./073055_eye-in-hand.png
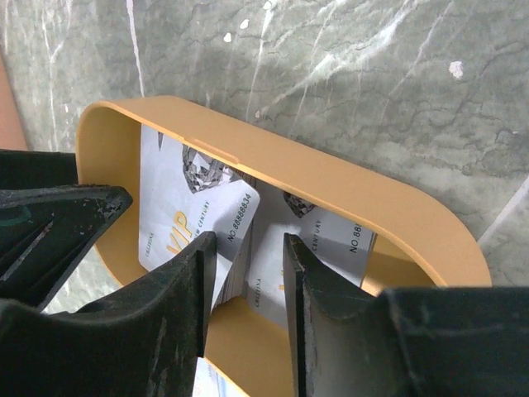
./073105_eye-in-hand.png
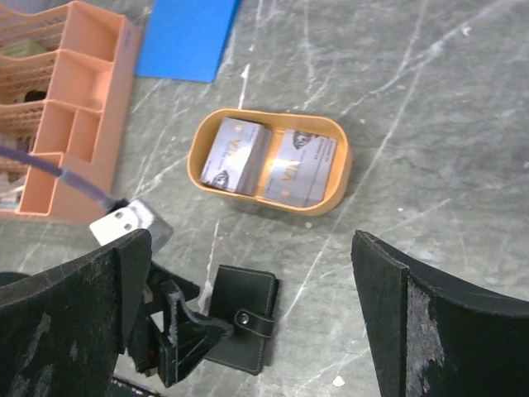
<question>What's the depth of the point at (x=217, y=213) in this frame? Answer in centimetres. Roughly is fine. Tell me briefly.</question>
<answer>Its depth is about 45cm.</answer>
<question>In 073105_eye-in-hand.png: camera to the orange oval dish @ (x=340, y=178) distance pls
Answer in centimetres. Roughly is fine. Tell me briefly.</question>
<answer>The depth is 36cm.</answer>
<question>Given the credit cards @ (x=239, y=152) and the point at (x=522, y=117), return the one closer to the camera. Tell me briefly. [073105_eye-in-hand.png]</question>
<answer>the point at (x=522, y=117)</answer>
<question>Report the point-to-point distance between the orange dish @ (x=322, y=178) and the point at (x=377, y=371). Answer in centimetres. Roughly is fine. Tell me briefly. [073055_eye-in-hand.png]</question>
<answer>Around 8cm, point to point.</answer>
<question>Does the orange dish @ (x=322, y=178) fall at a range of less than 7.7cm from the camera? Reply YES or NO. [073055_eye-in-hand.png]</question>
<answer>NO</answer>
